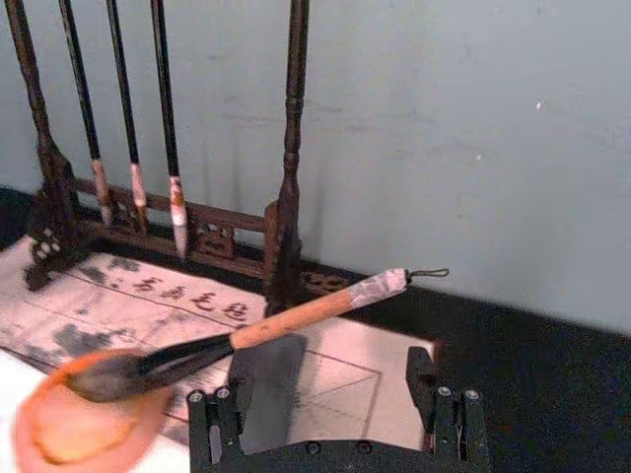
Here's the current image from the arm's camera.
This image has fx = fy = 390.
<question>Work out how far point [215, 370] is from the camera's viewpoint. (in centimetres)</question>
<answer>It's about 31.3 cm away.</answer>
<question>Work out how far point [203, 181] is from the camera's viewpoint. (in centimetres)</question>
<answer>It's about 48.7 cm away.</answer>
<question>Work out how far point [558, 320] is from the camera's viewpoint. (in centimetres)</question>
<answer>It's about 40.3 cm away.</answer>
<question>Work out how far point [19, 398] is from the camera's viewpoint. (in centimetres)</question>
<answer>It's about 28.2 cm away.</answer>
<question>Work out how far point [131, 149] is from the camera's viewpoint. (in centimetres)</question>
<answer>It's about 32.7 cm away.</answer>
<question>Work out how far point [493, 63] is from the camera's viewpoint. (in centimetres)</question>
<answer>It's about 32.9 cm away.</answer>
